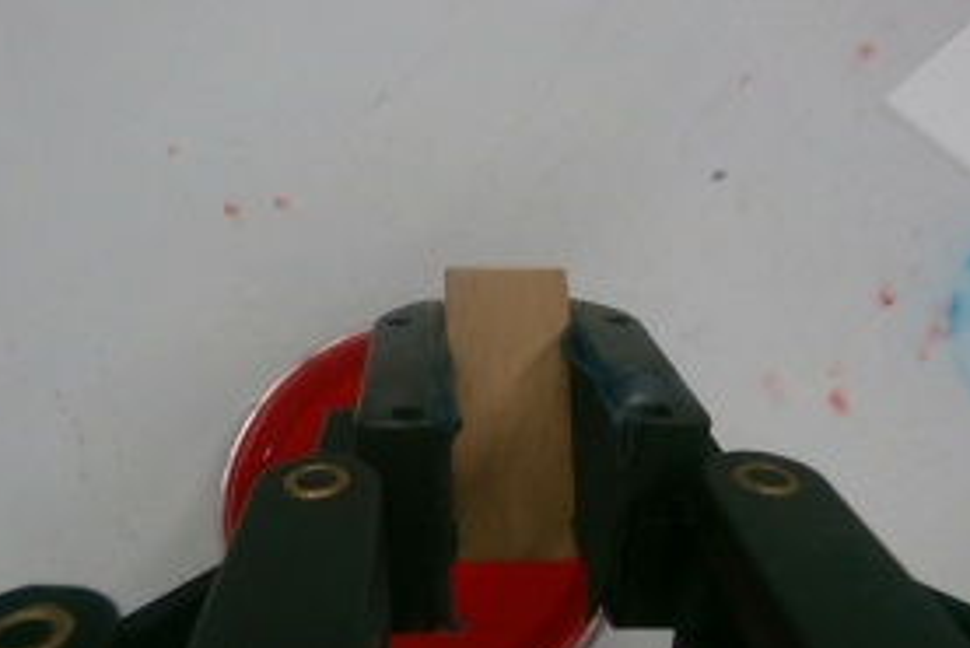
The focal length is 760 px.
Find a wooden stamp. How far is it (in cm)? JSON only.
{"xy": [509, 408], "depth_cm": 10.3}
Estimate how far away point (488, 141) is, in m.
0.188
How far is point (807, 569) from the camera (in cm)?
6.6
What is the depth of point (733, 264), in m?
0.178
